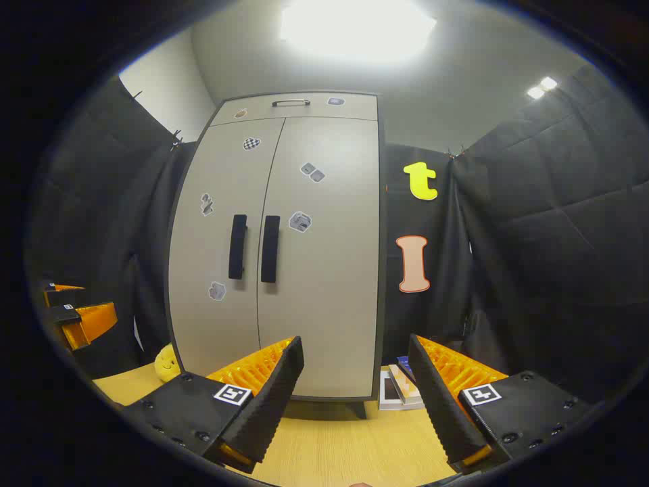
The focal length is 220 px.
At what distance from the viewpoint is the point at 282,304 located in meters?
0.46

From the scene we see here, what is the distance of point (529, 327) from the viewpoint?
426mm

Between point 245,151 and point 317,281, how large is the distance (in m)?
0.45

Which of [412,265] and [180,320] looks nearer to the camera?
[180,320]

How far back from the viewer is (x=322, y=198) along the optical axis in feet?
1.61

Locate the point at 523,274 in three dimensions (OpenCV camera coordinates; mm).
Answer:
(661, 118, 491)

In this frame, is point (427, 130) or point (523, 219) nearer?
point (523, 219)

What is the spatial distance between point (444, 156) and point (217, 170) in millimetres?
1213

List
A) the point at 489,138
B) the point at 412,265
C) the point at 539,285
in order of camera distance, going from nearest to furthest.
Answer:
1. the point at 539,285
2. the point at 489,138
3. the point at 412,265

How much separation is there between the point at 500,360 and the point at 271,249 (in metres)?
0.96

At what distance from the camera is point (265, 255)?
45.7 centimetres

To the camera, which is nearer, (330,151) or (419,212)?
(330,151)

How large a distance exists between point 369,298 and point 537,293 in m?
0.57

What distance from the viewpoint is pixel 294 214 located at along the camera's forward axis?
488 millimetres

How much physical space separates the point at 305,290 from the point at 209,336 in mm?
296

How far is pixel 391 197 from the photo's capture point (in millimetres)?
1077

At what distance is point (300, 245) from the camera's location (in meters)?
0.47

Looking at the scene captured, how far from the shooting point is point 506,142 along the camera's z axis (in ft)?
1.68

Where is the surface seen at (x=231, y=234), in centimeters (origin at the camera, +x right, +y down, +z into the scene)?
(-21.7, -2.5, 47.0)

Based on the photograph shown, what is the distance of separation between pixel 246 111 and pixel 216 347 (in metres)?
0.80

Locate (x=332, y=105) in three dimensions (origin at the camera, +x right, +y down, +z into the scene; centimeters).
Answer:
(0.4, -48.6, 54.5)

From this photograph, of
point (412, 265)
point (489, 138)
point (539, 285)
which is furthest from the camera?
point (412, 265)

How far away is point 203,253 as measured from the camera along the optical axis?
1.581ft
